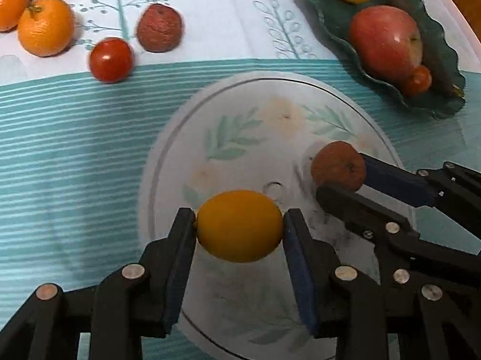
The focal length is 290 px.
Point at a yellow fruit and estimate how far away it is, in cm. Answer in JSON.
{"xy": [237, 223], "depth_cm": 10.7}
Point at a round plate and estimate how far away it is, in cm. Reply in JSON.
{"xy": [253, 131], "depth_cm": 18.6}
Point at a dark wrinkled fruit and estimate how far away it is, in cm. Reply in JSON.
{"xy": [160, 25], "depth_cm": 16.8}
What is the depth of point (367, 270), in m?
0.172
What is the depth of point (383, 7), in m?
0.195
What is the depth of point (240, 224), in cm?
10.7
